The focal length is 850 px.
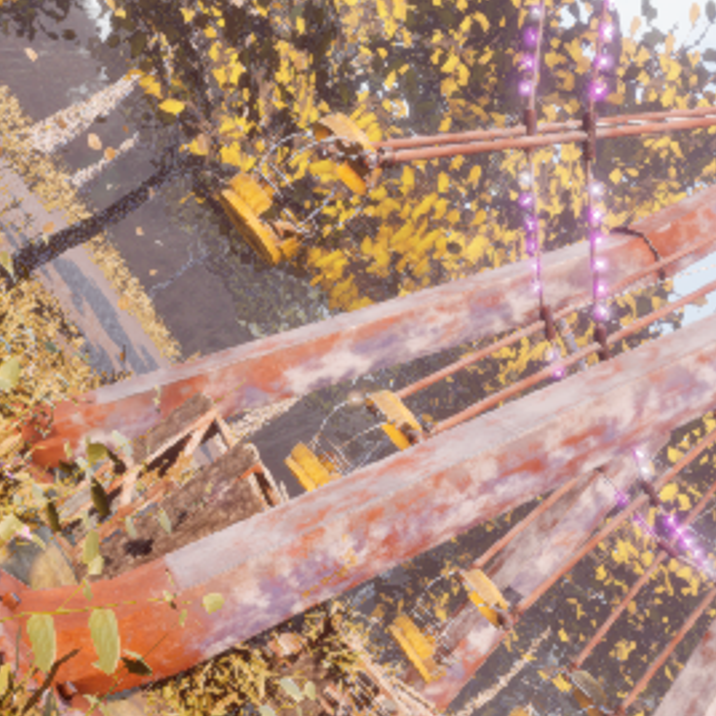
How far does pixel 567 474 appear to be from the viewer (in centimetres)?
1473

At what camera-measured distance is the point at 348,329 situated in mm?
20400

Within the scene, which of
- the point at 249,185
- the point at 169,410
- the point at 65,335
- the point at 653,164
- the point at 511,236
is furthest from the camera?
the point at 653,164

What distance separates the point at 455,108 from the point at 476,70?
3.62m

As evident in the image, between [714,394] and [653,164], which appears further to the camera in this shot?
[653,164]

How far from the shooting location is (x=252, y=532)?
12.9m

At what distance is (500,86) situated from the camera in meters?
25.8

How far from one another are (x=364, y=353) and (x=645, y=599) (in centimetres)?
3304

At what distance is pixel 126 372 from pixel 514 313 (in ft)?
71.3

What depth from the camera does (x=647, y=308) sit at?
53740mm

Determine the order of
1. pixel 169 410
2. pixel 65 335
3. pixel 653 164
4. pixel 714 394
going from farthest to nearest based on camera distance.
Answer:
pixel 653 164 → pixel 65 335 → pixel 169 410 → pixel 714 394

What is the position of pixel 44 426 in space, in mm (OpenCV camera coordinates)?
(-6828, 1544, 18587)

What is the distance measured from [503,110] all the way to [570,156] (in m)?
24.3

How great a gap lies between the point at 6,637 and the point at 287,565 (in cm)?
388

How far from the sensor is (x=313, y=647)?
16278 millimetres

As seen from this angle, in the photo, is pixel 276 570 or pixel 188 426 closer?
pixel 276 570

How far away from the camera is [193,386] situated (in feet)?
63.9

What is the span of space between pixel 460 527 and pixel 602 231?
45.3m

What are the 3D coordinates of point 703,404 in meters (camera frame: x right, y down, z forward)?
(6.47, 0.92, 15.92)

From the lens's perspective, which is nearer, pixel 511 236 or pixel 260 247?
pixel 260 247

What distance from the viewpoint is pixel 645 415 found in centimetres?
1505

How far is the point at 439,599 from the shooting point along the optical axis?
42581 mm

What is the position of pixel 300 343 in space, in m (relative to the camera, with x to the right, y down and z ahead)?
(-1.33, -0.28, 20.11)
